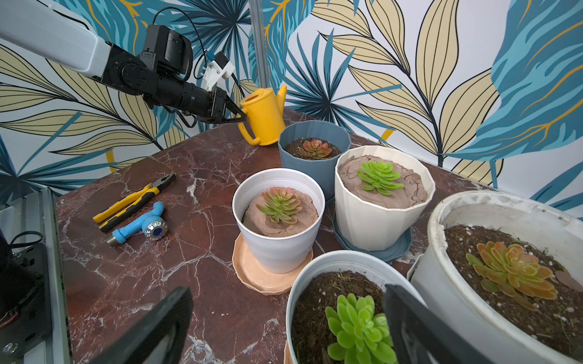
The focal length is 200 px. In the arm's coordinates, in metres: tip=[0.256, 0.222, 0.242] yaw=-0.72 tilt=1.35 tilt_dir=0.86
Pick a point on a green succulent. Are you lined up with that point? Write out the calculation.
Green succulent: pixel (358, 331)
Going straight down, the gripper lands at: (293, 358)
Error right in the image ~ 0.056 m
Error up in the image ~ 0.018 m
Image right, in the arm's axes = (cos(yaw), sin(yaw)) = (cos(-0.72), sin(-0.72)) = (0.752, -0.659)
Image up, in the arm's axes = (-sin(yaw), cos(yaw)) = (0.659, 0.752)
Move = error right * image right + error up * image up = 0.056 * (0.752, -0.659) + 0.018 * (0.659, 0.752) = (0.054, -0.023) m
New position = tip + move = (0.256, 0.222) + (0.054, -0.023) = (0.310, 0.199) m
Distance to move = sqrt(0.054**2 + (-0.023)**2) = 0.059 m
Lined up (within 0.02 m)? 0.059 >= 0.02, so no
